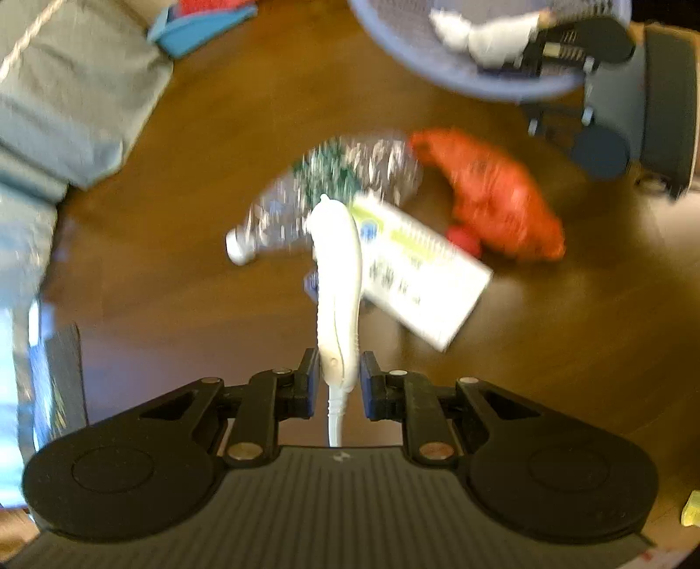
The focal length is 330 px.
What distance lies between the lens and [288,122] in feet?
1.317

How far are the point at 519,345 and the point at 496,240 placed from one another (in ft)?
0.333

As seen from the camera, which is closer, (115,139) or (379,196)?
(379,196)

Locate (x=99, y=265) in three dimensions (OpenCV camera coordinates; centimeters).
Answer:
(-46.9, -4.0, 48.2)

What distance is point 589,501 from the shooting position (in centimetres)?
3.7

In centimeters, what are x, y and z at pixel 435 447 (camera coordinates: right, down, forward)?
(1.9, 3.5, 6.3)

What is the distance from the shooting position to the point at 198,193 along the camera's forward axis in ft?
1.397

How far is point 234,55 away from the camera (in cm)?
49.1

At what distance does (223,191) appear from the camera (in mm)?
411

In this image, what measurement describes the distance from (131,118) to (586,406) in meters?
0.875

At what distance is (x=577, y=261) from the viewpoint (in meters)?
0.270

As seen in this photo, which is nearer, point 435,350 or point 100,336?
point 435,350

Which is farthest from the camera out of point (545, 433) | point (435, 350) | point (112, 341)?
point (112, 341)

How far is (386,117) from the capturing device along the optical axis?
0.359 m

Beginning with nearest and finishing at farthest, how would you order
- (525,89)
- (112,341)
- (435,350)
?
(525,89) < (435,350) < (112,341)

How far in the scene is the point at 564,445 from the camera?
55 millimetres

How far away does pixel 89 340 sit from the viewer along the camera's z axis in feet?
1.507

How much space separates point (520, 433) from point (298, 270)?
0.995 feet

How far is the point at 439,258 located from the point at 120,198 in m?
0.590

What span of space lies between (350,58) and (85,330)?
0.660 m

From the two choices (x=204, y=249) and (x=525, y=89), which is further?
(x=204, y=249)

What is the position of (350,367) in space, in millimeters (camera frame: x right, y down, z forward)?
(1, 35, 140)

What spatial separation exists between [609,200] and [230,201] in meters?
0.466
